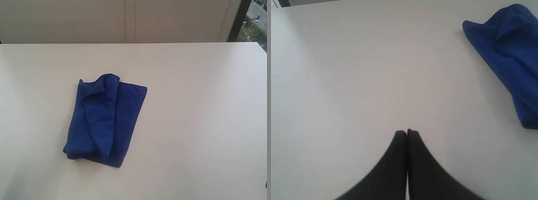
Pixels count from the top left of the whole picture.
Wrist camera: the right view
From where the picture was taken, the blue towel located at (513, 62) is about 13.0 inches away.
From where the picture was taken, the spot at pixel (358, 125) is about 11.2 inches away.
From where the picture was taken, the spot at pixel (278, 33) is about 20.9 inches away.
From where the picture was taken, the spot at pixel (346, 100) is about 12.8 inches away.
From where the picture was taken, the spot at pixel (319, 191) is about 8.7 inches away.
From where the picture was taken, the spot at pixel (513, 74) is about 12.1 inches away.
